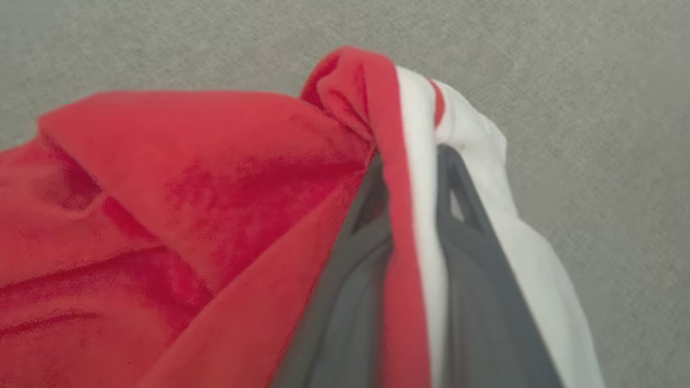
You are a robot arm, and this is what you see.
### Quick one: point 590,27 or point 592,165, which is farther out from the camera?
Point 590,27, I'd say.

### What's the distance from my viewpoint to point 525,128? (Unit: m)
It's about 0.227m away.

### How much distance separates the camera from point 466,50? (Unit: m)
Around 0.252m.

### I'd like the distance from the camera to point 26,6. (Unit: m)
0.263m or so.

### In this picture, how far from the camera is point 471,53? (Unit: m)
Looks like 0.251m.

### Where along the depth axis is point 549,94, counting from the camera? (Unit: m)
Depth: 0.240m.

